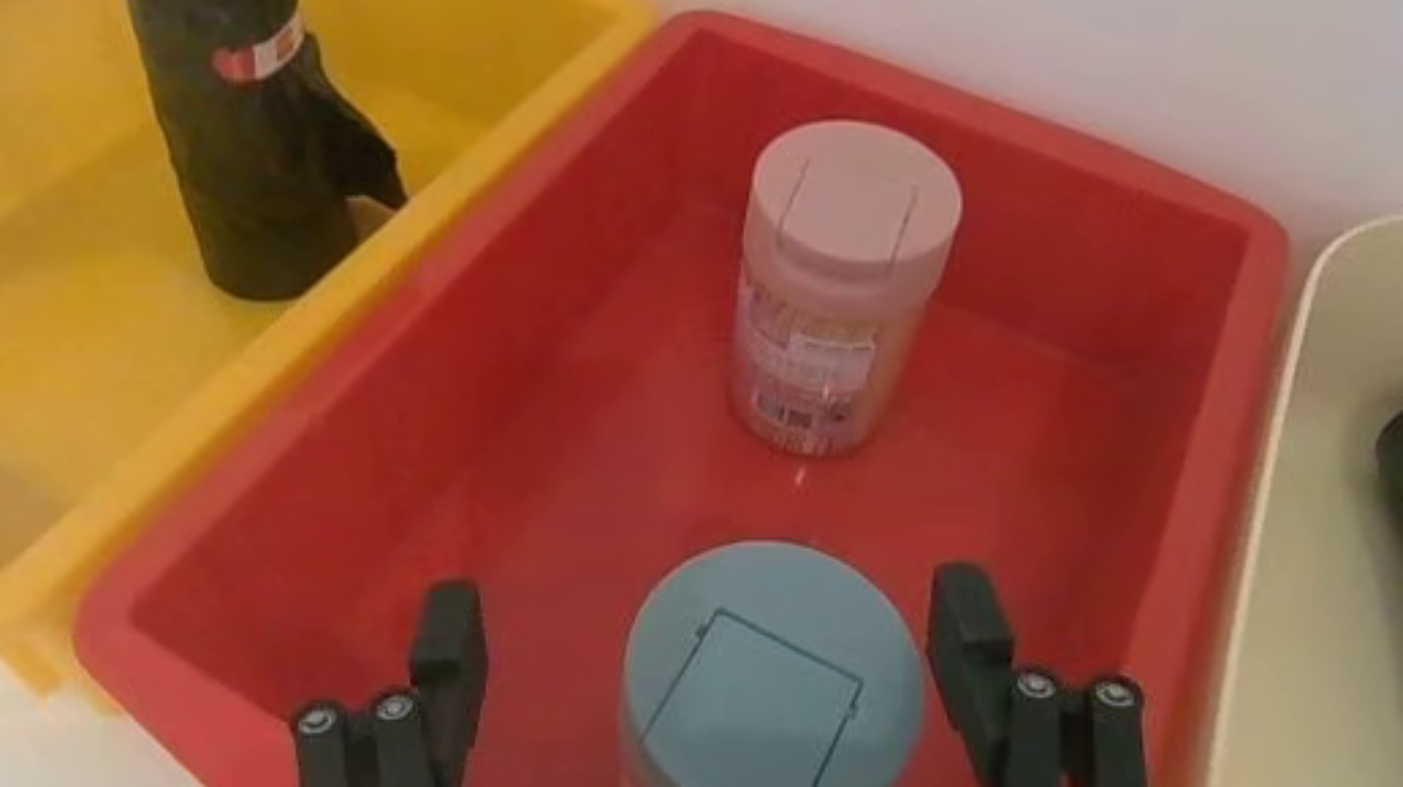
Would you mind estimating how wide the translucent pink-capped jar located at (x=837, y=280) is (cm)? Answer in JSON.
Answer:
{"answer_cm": 4.6}
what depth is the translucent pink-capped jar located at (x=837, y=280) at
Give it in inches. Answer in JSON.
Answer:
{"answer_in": 9.6}
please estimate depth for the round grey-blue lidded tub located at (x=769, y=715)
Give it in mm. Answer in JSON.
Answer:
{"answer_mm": 169}
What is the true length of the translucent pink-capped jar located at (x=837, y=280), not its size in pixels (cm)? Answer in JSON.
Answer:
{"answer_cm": 9.0}
